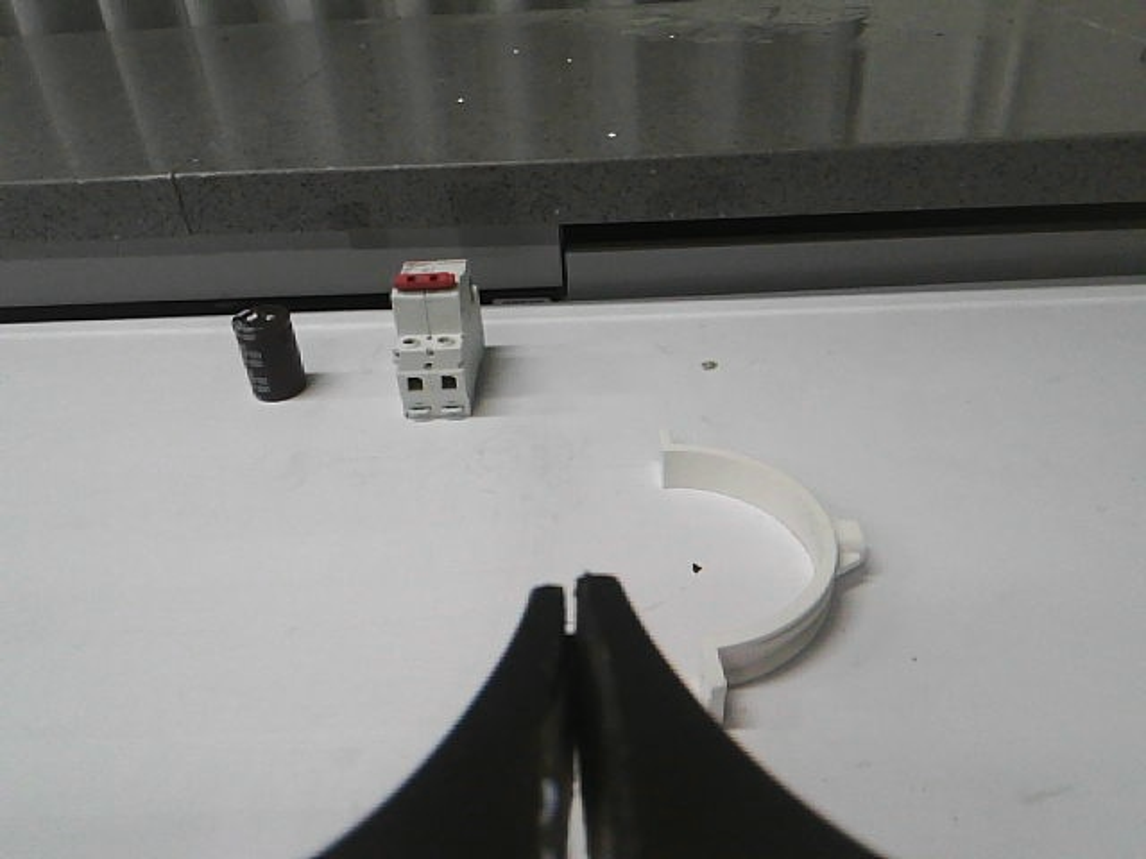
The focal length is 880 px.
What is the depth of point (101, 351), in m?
0.553
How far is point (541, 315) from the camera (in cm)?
56.4
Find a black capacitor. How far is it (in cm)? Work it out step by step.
Pixel: (264, 331)
Edges: (257, 307), (281, 399)
Size in the image = sqrt((281 - 257)^2 + (399 - 307)^2) = 95 px
Actual size ≈ 5.2 cm
Distance from the camera = focal length * actual size / size in the image = 880 * 5.2 / 95 = 48.2 cm
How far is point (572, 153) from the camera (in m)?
0.523
